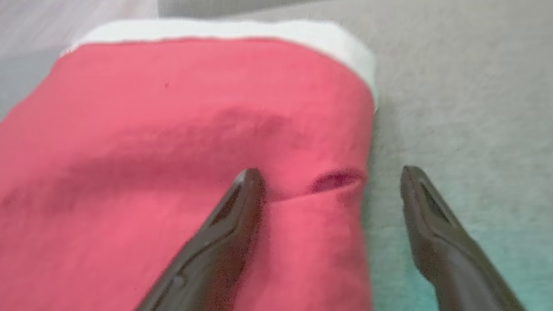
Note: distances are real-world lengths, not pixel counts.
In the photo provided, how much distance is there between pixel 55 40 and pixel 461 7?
4.509 feet

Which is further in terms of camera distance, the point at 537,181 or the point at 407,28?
the point at 407,28

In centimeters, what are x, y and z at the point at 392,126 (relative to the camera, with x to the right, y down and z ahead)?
(5.0, -1.3, 14.5)

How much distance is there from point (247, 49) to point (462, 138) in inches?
3.67

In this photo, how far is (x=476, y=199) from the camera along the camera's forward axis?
0.376 feet

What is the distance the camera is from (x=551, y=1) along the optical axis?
168 millimetres

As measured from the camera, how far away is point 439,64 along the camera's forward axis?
0.525 ft

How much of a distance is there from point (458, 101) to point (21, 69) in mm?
308

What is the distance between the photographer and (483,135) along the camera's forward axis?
0.424ft

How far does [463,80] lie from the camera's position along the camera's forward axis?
0.150 meters

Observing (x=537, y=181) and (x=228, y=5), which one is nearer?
(x=537, y=181)

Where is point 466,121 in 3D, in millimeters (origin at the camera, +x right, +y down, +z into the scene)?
(79, -14, 135)

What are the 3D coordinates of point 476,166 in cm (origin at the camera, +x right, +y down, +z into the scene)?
(7.6, 0.4, 12.2)

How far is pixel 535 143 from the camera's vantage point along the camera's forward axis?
0.395 feet

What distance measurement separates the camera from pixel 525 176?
4.49 inches

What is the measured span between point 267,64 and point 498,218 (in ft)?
0.323

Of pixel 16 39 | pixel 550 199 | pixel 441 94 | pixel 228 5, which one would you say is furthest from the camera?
pixel 16 39

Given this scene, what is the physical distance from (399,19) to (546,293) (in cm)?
15.7

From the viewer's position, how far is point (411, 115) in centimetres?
14.6

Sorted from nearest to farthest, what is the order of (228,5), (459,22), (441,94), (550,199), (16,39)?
(550,199)
(441,94)
(459,22)
(228,5)
(16,39)

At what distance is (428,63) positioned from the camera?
163mm

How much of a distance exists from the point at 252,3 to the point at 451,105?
0.317 metres

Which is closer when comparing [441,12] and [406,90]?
[406,90]
